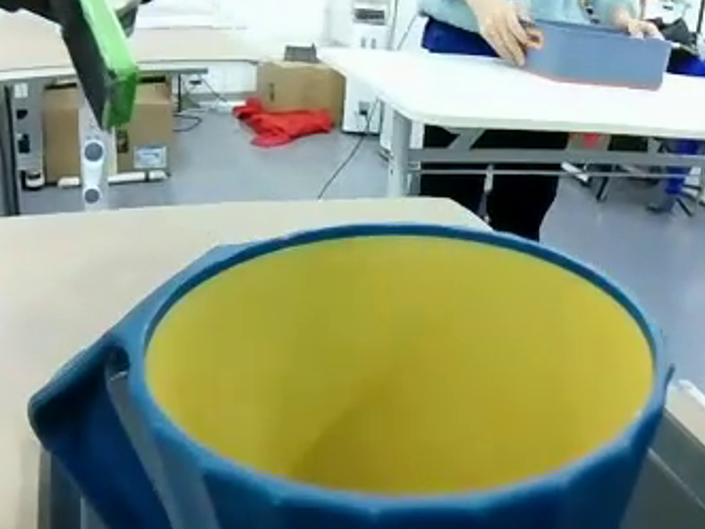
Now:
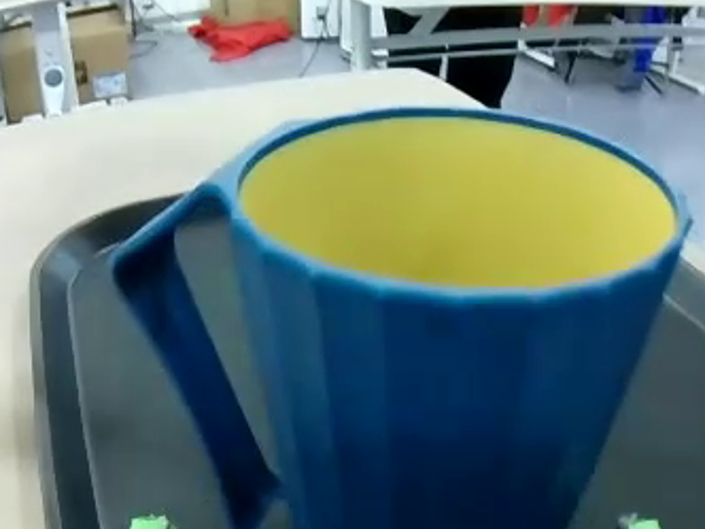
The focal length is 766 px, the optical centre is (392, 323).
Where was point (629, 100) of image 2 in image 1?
[658, 222]
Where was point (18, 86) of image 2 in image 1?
[59, 143]
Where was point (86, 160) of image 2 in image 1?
[113, 266]
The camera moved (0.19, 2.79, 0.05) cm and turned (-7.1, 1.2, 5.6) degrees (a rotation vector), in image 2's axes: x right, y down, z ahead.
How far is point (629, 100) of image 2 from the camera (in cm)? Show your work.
Match in image 1: (658, 222)
Lens distortion: too large to triangulate
Depth ≈ 326.0 cm
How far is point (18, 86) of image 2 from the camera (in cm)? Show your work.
Match in image 1: (59, 143)
Lens distortion: too large to triangulate
Depth ≈ 273.7 cm
